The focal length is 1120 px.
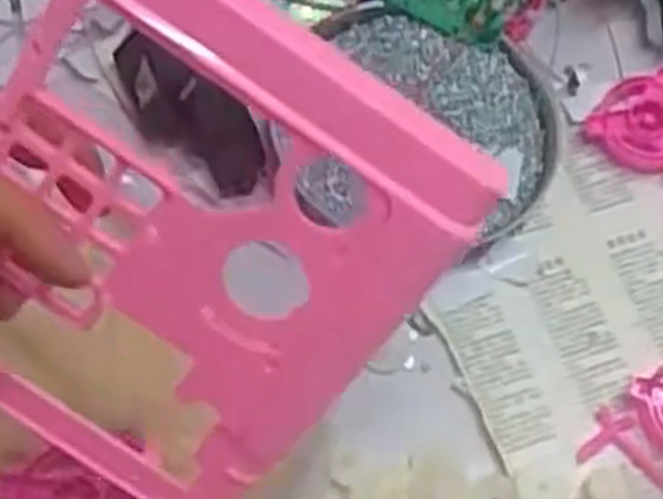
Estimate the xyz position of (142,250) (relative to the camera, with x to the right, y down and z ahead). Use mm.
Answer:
(-55, 0, 330)

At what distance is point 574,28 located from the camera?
0.588 metres

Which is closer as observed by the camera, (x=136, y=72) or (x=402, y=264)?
(x=402, y=264)

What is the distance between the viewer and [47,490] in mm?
448

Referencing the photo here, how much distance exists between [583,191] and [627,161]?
0.028 meters

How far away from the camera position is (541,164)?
0.534 m

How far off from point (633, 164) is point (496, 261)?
9.2 centimetres

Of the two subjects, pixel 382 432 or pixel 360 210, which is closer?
pixel 360 210

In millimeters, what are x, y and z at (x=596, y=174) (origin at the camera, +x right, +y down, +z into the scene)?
(131, -37, 551)

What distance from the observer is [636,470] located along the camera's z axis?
48.6cm

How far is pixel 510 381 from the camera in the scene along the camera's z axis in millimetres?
497

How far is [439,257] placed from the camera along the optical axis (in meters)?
0.310

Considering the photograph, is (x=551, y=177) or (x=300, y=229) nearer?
(x=300, y=229)

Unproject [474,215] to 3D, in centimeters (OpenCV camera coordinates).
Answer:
(3.8, -0.9, 30.0)

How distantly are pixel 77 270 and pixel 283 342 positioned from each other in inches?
2.48

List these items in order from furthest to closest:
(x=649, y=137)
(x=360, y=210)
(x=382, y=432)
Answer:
1. (x=649, y=137)
2. (x=382, y=432)
3. (x=360, y=210)

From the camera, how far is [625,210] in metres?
0.541

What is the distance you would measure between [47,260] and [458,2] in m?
0.303

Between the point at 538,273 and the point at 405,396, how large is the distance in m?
0.087

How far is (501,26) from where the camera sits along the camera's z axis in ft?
1.811

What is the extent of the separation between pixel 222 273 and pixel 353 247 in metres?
0.040

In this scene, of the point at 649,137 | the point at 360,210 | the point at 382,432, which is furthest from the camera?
the point at 649,137

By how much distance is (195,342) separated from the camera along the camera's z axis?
0.339m
